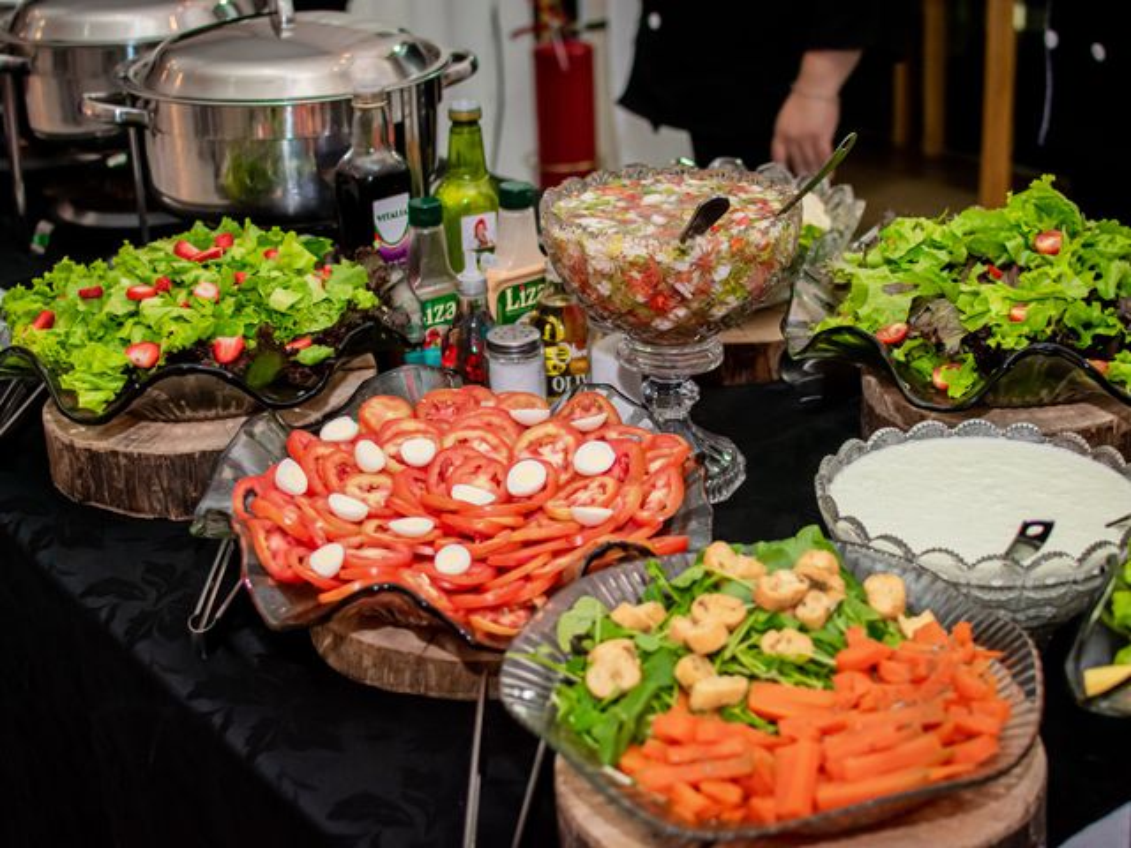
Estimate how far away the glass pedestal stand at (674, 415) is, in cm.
156.1
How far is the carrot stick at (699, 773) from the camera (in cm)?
92.2
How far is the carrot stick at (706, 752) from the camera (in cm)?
93.3
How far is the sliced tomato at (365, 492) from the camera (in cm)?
132.5
